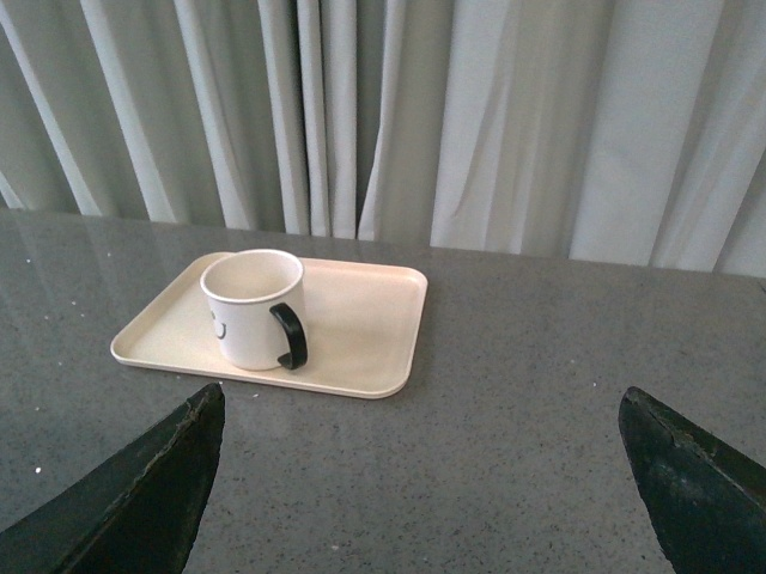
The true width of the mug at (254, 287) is 8.2 centimeters.
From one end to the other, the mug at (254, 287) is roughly 11.7 centimeters.
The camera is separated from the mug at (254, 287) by 47.3 centimeters.
